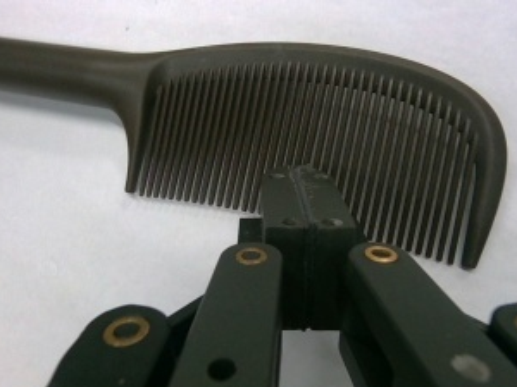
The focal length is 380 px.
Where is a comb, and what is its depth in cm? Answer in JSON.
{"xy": [233, 110], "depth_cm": 10.9}
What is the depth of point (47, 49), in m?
0.124
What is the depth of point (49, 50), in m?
0.126
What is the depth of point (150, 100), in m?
0.114
